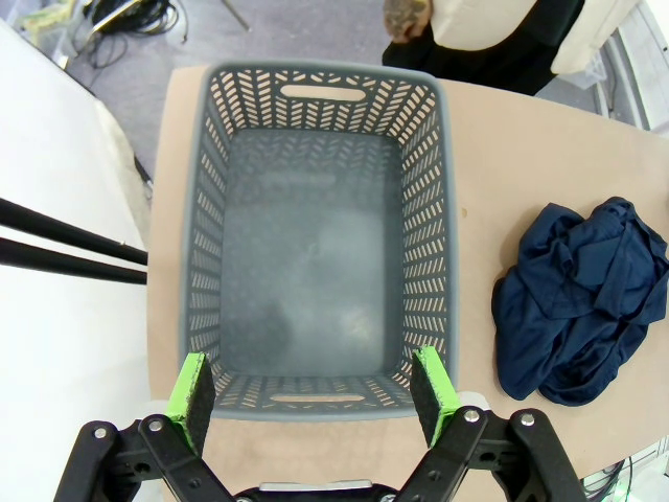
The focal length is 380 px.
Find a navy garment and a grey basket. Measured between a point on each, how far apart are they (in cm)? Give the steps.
Navy garment: pixel (579, 300), depth ≈ 40.7 cm
Grey basket: pixel (319, 271), depth ≈ 41.5 cm
Offset across the image ≈ 32.7 cm
Depth offset = 41.5 − 40.7 = 0.8 cm
Total distance = √(offset across the image² + depth offset²) = √(32.7² + 0.8²) = 32.7 cm
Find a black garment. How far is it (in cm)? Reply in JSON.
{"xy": [516, 65], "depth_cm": 59.3}
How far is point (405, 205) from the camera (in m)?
0.426
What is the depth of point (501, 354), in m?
0.422
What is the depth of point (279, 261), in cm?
41.1
